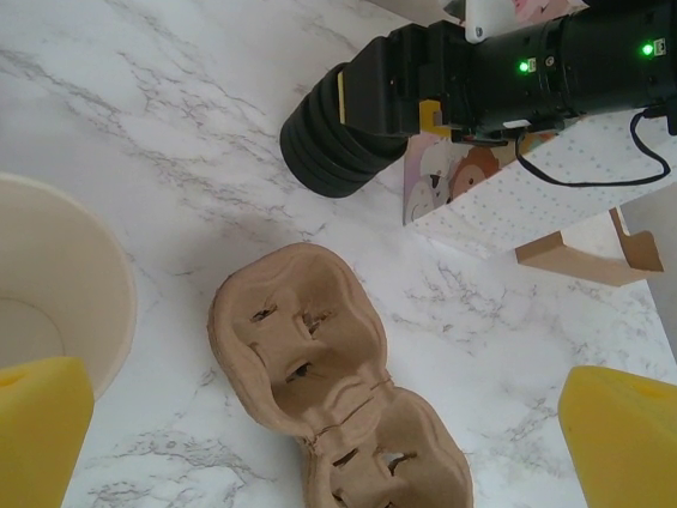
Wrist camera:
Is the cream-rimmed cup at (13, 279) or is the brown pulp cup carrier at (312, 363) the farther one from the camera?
The brown pulp cup carrier is the more distant one.
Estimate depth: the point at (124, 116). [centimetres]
Its depth is about 33 centimetres.
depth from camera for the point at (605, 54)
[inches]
9 inches, roughly.
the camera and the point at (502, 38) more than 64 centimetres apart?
No
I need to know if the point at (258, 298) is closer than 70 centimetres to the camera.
Yes
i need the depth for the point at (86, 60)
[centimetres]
That's 33 centimetres.
